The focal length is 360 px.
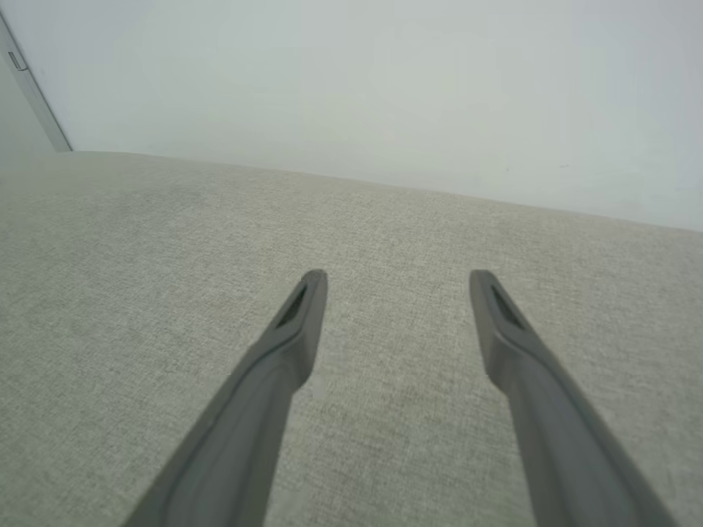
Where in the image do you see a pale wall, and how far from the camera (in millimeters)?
(439,88), 453 millimeters

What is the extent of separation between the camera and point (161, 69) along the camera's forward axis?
63.9 cm

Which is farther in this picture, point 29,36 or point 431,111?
point 29,36

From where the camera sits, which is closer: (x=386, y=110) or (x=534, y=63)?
(x=534, y=63)

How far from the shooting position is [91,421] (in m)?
0.169

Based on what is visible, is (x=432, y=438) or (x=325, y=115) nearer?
(x=432, y=438)

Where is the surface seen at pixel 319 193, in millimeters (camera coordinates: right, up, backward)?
(-30, 69, -353)

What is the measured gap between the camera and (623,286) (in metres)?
0.206

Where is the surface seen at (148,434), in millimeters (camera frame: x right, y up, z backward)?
(-87, -73, -162)

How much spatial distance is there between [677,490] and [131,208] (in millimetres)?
415

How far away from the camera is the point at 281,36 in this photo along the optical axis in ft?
1.669

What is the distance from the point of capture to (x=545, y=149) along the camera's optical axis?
0.436 meters

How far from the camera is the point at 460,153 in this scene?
1.599 feet

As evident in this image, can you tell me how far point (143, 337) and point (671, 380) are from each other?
0.272m

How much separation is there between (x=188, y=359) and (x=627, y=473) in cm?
19.0

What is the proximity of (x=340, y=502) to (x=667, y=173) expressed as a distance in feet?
1.656

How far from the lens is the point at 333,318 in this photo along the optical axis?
204mm

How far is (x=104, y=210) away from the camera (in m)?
0.345
